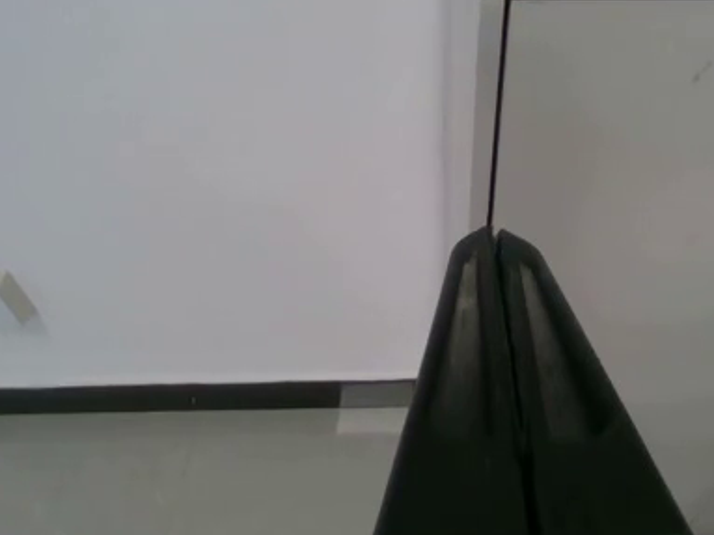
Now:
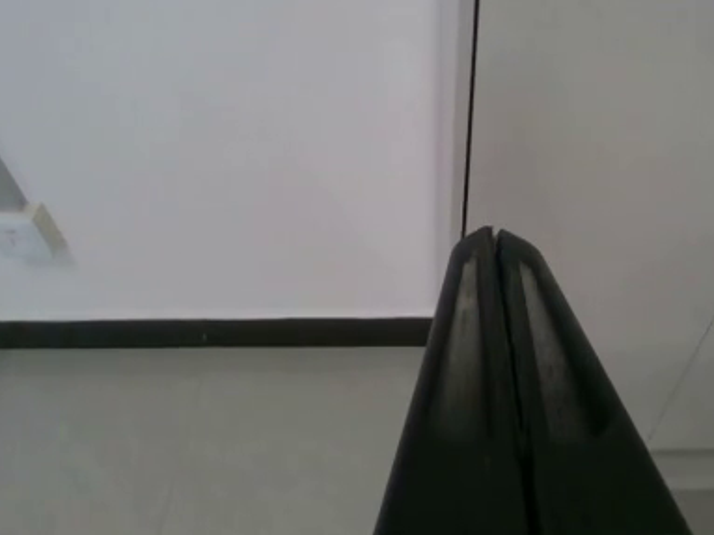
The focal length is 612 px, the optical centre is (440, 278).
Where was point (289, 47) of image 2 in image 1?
[274, 106]
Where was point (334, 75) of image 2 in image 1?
[326, 135]
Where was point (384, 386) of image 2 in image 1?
[388, 454]
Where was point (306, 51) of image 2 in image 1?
[293, 109]
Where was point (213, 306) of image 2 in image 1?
[200, 371]
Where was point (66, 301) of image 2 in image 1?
[40, 367]
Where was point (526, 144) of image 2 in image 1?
[557, 268]
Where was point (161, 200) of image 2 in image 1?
[137, 267]
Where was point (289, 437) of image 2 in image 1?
[285, 515]
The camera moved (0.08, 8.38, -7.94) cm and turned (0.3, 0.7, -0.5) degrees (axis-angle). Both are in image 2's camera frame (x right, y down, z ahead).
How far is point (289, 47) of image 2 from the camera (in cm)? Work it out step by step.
Same point in image 1: (274, 106)
Lens distortion: small
With the camera's turn undone = (274, 106) rotated by (-0.3, -0.7, 0.5) degrees = (268, 107)
Disparity in y = 107 - 47 = 60 px
Pixels from centre = 107 - 278 = -171 px
Depth = (focal length * move down - pixels from centre * move ahead) / disparity = (612 * 8.38 - (-171) * (-7.94)) / 60 = (5128.56 - 1357.74) / 60 = 3770.82 / 60 = 62.8 cm
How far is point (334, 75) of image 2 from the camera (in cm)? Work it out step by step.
Same point in image 1: (326, 135)
Lens distortion: small
With the camera's turn undone = (326, 135) rotated by (-0.3, -0.7, 0.5) degrees = (320, 137)
Disparity in y = 137 - 75 = 62 px
Pixels from centre = 137 - 278 = -141 px
Depth = (focal length * move down - pixels from centre * move ahead) / disparity = (612 * 8.38 - (-141) * (-7.94)) / 62 = (5128.56 - 1119.54) / 62 = 4009.02 / 62 = 64.7 cm
